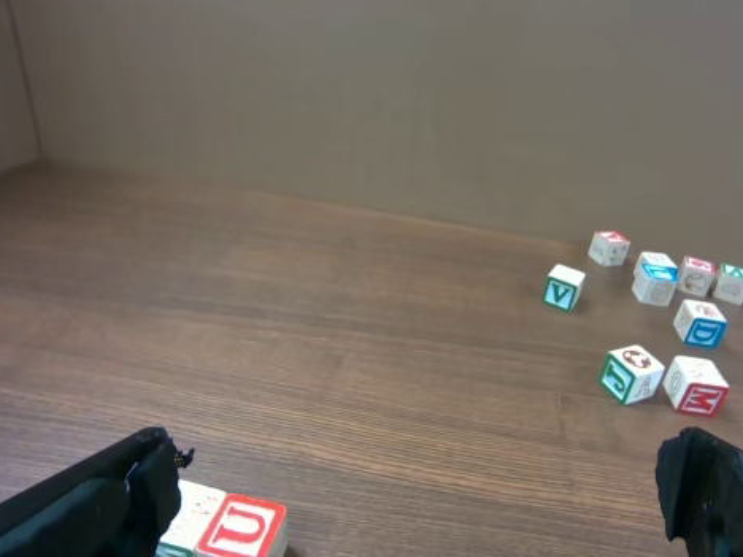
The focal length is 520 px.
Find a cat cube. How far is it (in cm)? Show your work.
Location: (634, 368)
Endpoints: (609, 352), (652, 394)
Apparent size = sqrt((652 - 609)**2 + (394 - 352)**2) = 60 px
Actual size ~ 4.5 cm
Distance = focal length * actual size / apparent size = 520 * 4.5 / 60 = 39.0 cm
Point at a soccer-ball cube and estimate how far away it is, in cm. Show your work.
Location: (700, 321)
Endpoints: (696, 345), (704, 301)
Apparent size = sqrt((704 - 696)**2 + (345 - 301)**2) = 45 px
Actual size ~ 4.0 cm
Distance = focal length * actual size / apparent size = 520 * 4.0 / 45 = 46.2 cm
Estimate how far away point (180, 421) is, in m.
0.313
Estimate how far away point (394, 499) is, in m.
0.287
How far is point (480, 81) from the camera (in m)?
0.555
